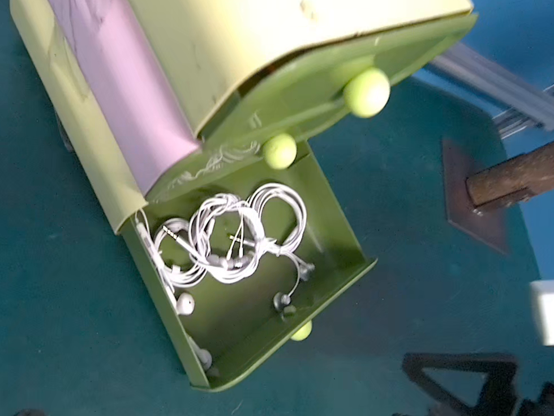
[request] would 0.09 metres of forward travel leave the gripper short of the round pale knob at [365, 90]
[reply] yep
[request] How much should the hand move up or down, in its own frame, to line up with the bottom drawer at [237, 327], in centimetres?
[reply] down: 15.9 centimetres
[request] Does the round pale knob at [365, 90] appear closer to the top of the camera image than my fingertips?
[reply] yep
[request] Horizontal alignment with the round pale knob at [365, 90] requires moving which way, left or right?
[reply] right
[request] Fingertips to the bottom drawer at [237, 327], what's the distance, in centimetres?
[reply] 23.8 centimetres
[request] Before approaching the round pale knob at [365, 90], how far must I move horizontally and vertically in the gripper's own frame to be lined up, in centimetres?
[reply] right: 6.6 centimetres; up: 4.1 centimetres
